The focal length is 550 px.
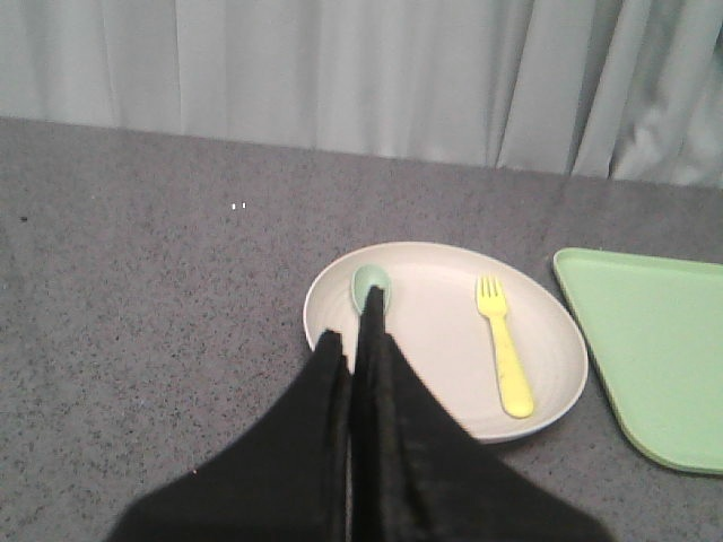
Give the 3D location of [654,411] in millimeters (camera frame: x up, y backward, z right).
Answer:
(-127, -429, 224)

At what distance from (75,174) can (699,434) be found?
663mm

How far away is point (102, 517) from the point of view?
1.048ft

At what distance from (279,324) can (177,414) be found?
114 mm

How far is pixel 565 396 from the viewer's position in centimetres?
40.4

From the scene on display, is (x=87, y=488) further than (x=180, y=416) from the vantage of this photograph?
No

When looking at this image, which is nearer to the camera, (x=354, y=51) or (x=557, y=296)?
(x=557, y=296)

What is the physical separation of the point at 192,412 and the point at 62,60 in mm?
546

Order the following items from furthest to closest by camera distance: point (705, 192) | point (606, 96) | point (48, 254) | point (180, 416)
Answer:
point (705, 192) > point (606, 96) > point (48, 254) > point (180, 416)

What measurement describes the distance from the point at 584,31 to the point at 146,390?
0.632m

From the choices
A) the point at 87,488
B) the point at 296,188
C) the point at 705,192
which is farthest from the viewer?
the point at 705,192

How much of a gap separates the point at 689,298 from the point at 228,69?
0.594 metres

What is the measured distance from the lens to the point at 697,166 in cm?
78.8

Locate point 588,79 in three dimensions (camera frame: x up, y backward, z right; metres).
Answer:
(0.216, -0.726, 0.293)

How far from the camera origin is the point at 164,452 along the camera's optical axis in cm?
35.8

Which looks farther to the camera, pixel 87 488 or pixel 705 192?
pixel 705 192

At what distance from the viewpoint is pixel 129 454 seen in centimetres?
35.4

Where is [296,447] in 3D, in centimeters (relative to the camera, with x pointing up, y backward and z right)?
(-2.5, -7.0, -0.8)

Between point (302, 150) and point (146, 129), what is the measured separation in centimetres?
21.4

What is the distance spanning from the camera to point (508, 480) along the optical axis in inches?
2.60

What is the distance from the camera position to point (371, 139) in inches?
30.38

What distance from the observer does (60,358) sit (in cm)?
41.3

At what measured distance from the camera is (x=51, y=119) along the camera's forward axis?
2.482 feet
